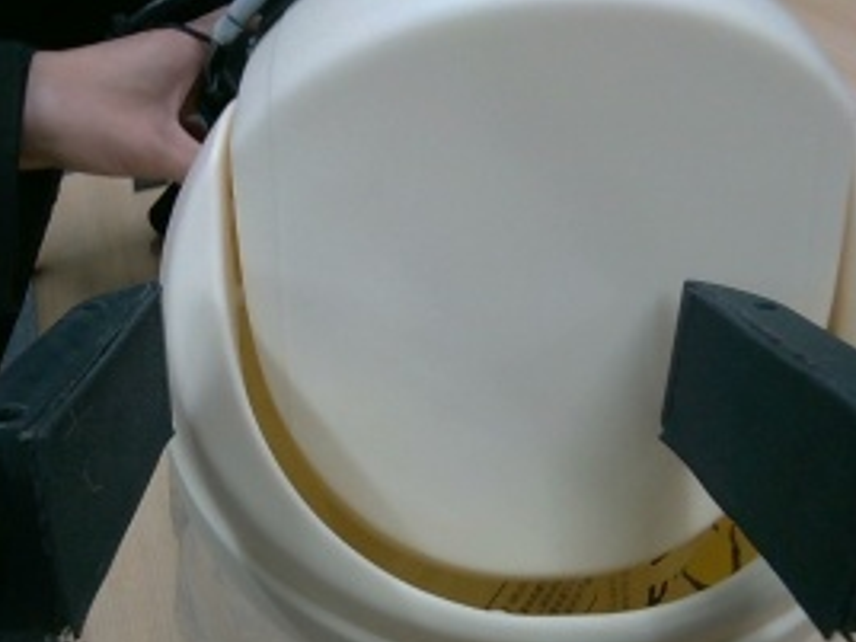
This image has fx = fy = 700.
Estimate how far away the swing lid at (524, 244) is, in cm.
10.5
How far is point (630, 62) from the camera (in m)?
0.10
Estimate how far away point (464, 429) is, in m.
0.11
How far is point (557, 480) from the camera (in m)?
0.11
